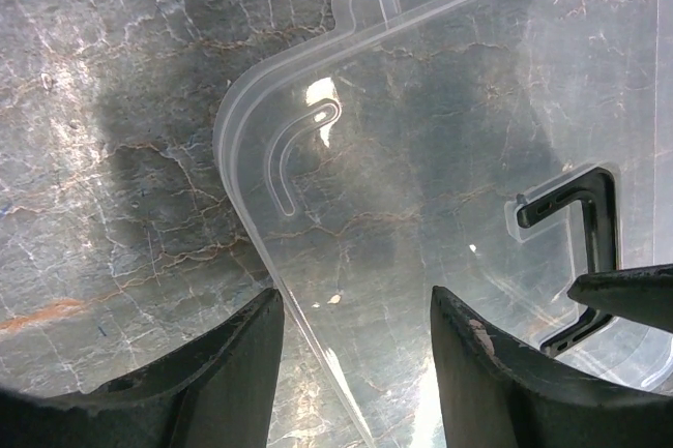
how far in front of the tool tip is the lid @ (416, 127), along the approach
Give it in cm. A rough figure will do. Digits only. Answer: 4
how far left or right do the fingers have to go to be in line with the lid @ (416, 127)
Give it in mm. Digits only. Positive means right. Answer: +21
